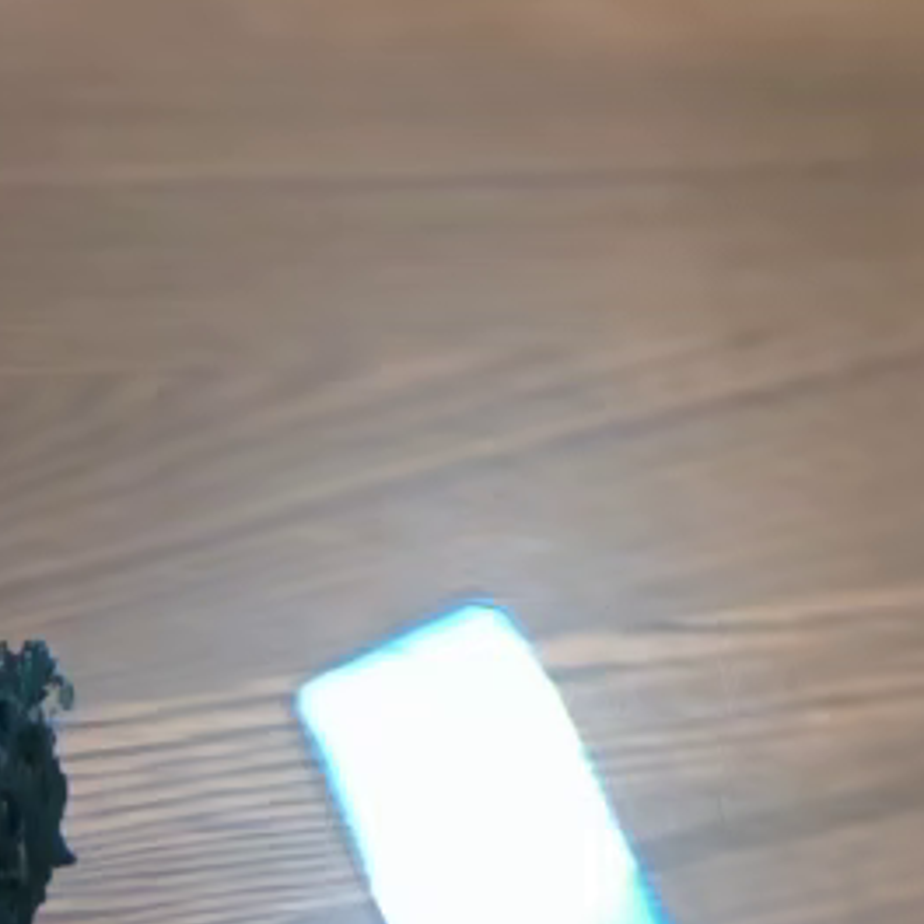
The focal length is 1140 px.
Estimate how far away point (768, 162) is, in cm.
56.2
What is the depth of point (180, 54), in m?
0.499
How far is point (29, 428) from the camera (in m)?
0.397
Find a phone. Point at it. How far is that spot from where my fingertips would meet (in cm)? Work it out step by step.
Where the fingertips would meet: pixel (597, 744), depth ≈ 9.5 cm
Phone: pixel (491, 848), depth ≈ 36.6 cm
Ahead = object depth - fingertip depth = 36.6 - 9.5 = 27.1 cm
Right of the fingertips ≈ -3.7 cm
Down from the fingertips ≈ 13.0 cm
Distance = √(ahead² + right² + down²) = √(27.1² + (-3.7)² + 13.0²) = 30.3 cm
